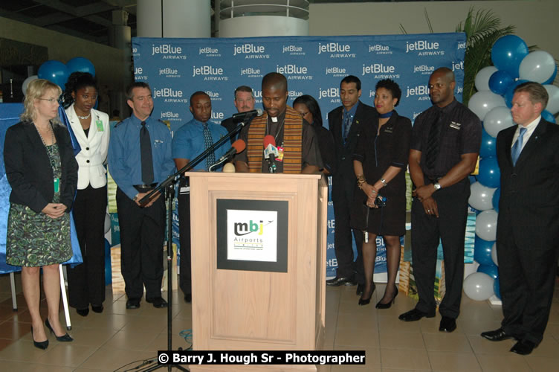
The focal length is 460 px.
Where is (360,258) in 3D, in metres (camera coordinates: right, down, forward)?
(0.83, 0.74, 4.72)

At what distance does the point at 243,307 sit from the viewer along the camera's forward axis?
8.99 ft

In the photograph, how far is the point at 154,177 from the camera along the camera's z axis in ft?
13.5

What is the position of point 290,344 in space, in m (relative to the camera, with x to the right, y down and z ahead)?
(0.06, 0.94, 2.73)

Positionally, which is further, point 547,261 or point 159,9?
point 159,9

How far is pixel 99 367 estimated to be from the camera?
3131mm

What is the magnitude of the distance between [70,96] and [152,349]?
7.25 ft

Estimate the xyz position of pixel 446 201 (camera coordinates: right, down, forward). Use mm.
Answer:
(1353, 124, 3738)

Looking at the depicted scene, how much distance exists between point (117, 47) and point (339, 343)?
48.9ft

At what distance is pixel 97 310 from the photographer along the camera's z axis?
4.14 metres

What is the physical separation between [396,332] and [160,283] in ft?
7.22

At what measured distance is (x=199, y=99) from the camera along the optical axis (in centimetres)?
418

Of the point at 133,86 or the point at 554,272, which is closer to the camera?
the point at 554,272

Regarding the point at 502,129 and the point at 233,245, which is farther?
the point at 502,129

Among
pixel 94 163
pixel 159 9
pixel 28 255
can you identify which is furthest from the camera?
pixel 159 9

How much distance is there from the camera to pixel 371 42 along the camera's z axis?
505 centimetres

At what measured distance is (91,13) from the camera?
14789mm

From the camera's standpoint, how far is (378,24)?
8.92 meters

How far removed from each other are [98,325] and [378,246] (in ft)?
9.98

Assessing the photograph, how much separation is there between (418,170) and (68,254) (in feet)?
9.40

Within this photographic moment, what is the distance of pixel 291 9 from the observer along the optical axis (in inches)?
247

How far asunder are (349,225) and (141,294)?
6.99 feet

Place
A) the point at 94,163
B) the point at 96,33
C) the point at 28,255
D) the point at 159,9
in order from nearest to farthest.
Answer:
1. the point at 28,255
2. the point at 94,163
3. the point at 159,9
4. the point at 96,33
